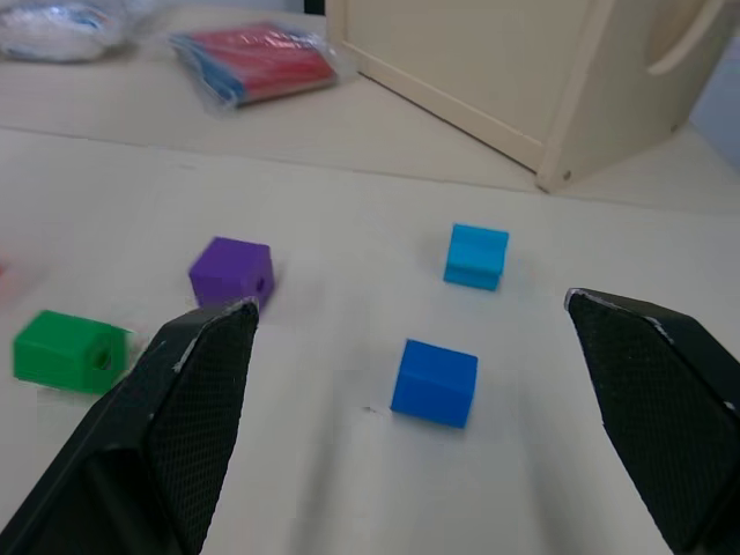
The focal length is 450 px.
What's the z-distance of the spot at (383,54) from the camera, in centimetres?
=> 42.5 centimetres
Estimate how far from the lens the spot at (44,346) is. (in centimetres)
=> 16.3 centimetres
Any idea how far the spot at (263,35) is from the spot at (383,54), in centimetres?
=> 12.7 centimetres
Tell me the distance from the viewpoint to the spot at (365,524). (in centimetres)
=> 15.2 centimetres
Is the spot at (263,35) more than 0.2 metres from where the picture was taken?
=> Yes
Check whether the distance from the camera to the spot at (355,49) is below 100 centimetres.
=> Yes
